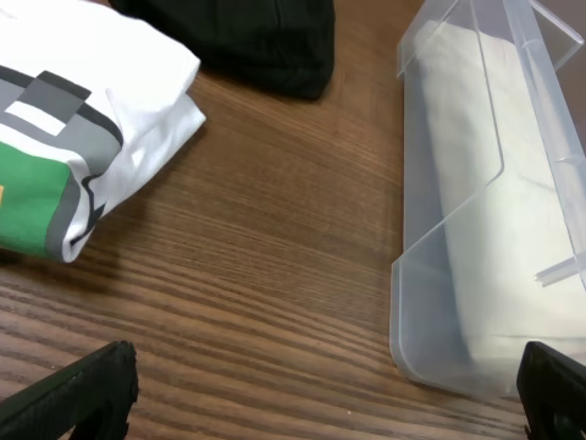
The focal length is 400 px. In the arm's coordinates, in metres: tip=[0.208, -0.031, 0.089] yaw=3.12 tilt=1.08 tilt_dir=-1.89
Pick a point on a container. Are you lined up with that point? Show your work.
Container: at (562, 221)
Going straight down, the gripper lands at: (212, 406)
Error right in the picture ≈ 0.085 m
Error up in the picture ≈ 0.053 m
Picture right, in the arm's axes = (cos(yaw), sin(yaw)) = (cos(3.12), sin(3.12)) = (-1.000, 0.022)
Picture up, in the arm's axes = (-sin(yaw), cos(yaw)) = (-0.022, -1.000)
Move = error right × picture right + error up × picture up = 0.085 × (-1.000, 0.022) + 0.053 × (-0.022, -1.000) = (-0.086, -0.051) m
Target = tip + move = (0.208, -0.031) + (-0.086, -0.051) = (0.122, -0.082) m
Distance to move = √((-0.086)² + (-0.051)²) = 0.100 m
Lined up (within 0.02 m)? 0.100 ≥ 0.02, so no
